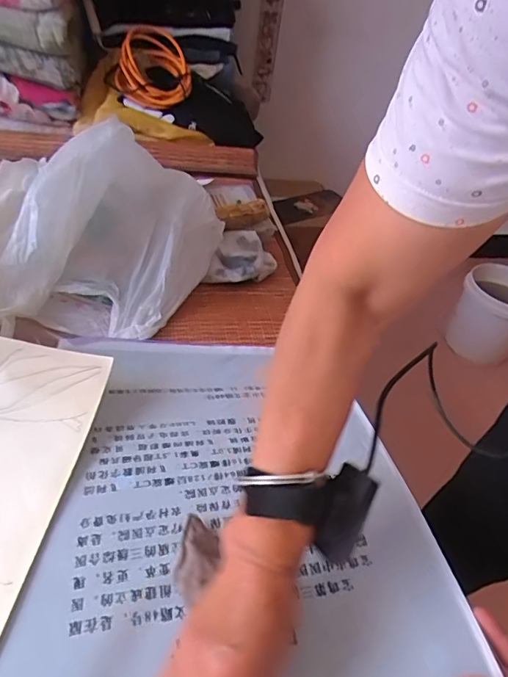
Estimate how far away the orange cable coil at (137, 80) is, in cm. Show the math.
Edges: (152, 26), (152, 109)
Physical size: about 18.7 cm
Apparent size = 109 - 26 = 83 px
Focal length: about 470 px
Distance = focal length * physical size / apparent size = 470 * 18.7 / 83 = 105.9 cm
